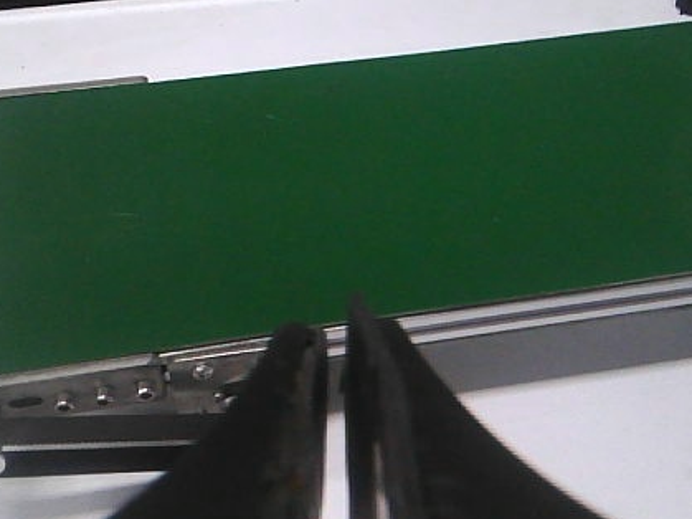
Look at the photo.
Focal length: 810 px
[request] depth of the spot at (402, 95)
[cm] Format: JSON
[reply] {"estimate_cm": 38.5}
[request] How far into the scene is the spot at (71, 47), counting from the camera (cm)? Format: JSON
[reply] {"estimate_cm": 50.5}
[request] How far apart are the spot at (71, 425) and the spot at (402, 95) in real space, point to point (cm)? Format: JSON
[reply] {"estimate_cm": 20.7}
